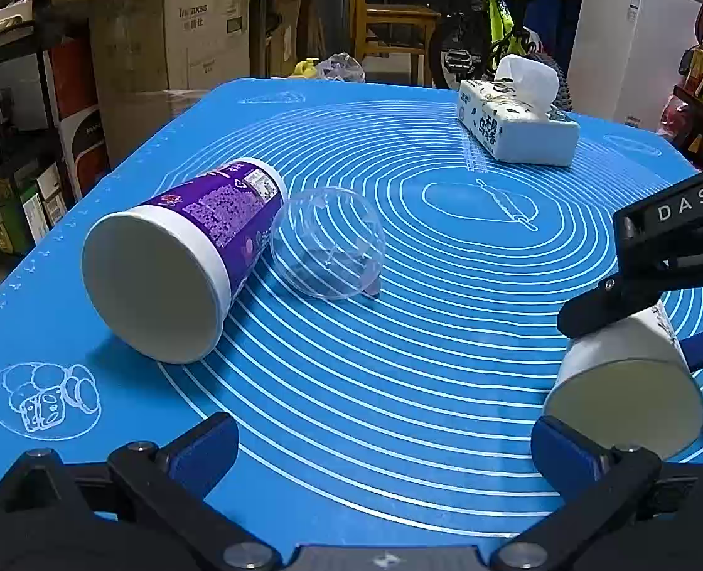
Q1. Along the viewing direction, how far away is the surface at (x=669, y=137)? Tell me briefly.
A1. Depth: 110.4 centimetres.

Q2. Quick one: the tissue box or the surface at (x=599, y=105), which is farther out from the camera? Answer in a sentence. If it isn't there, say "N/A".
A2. My answer is the surface at (x=599, y=105).

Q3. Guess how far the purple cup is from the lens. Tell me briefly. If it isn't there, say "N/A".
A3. Maybe 18.4 centimetres.

